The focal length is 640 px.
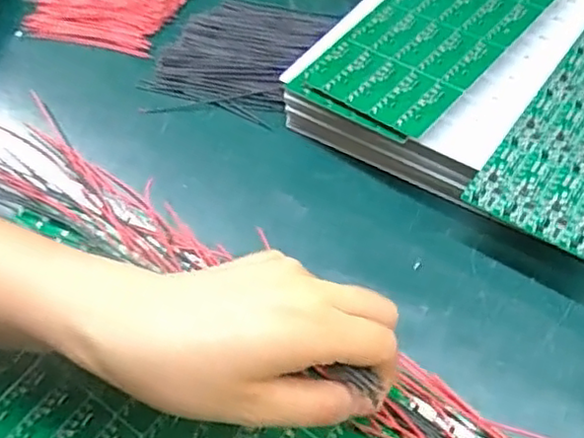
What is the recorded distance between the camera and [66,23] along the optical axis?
57.1cm

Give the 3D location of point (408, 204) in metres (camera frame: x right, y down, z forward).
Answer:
(0.076, -0.009, 0.405)

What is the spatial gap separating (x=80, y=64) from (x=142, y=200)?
0.549 ft

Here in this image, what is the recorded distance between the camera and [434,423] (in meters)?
0.318

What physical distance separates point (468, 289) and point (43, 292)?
217mm

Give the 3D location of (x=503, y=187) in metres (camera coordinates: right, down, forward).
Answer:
(0.122, -0.018, 0.352)

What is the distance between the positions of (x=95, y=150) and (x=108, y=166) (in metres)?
0.019

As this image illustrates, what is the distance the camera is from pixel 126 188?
1.500ft

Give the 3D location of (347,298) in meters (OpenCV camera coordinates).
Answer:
(0.025, 0.035, 0.284)

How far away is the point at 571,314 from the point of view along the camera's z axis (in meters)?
0.341

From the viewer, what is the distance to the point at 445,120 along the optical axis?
0.393 m

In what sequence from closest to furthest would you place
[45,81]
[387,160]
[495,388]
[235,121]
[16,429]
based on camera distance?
[495,388] → [16,429] → [387,160] → [235,121] → [45,81]

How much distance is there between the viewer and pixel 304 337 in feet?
0.856

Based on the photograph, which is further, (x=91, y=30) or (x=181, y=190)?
(x=91, y=30)

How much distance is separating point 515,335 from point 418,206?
10.3 cm

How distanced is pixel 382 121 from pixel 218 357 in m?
0.182

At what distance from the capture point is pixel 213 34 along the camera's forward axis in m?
0.526

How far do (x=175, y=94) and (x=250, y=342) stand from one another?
286 mm

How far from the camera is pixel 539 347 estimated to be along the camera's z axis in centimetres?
33.6

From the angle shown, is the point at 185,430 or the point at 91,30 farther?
the point at 91,30

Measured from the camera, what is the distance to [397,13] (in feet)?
1.443

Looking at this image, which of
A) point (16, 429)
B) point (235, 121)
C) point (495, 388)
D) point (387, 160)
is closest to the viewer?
point (495, 388)

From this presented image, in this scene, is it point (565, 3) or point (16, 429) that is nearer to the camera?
point (16, 429)
